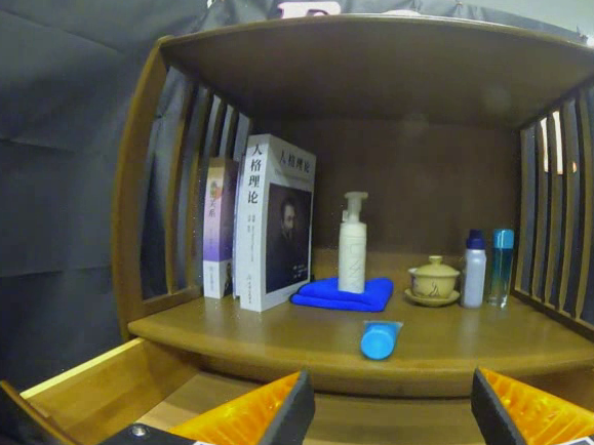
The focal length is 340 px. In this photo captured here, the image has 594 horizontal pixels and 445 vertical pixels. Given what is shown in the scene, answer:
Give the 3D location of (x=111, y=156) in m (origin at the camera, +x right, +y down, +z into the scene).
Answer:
(-0.609, -0.236, 0.936)

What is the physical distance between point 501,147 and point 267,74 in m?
0.462

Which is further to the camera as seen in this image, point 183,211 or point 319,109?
point 319,109

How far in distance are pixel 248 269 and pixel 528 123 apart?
55.5 cm

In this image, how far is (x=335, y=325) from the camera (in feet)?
1.290

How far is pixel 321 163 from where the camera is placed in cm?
65.5

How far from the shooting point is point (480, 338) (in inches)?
12.33

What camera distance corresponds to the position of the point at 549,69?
0.938 feet

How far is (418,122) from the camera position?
598 millimetres

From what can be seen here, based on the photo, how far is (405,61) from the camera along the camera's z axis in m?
0.365

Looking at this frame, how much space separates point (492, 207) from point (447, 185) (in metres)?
0.102

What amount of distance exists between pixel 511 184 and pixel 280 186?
0.435 meters

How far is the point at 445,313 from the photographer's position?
0.431 metres

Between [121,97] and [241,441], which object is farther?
[121,97]

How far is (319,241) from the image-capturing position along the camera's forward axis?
650mm

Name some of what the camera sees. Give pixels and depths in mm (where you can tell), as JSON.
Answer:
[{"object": "small blue tube", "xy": [380, 339], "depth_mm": 280}, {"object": "folded blue cloth", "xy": [335, 298], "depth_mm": 476}, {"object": "white pump bottle", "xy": [353, 245], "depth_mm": 525}, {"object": "lidded tea cup", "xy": [434, 279], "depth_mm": 460}, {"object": "wooden drawer", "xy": [92, 385]}]

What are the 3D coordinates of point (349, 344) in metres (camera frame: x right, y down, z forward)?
(0.049, 0.146, 0.328)
